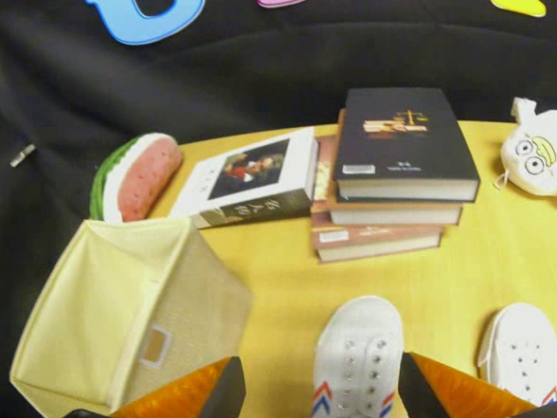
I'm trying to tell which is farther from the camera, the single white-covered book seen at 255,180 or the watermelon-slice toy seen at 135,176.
The watermelon-slice toy

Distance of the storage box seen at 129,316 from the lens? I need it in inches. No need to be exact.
Around 16 inches

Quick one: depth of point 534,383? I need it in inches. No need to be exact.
Around 7 inches

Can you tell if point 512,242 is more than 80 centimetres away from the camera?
No

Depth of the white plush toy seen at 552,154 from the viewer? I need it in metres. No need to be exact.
Around 0.33 metres

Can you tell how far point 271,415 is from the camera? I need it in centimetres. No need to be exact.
Around 27 centimetres

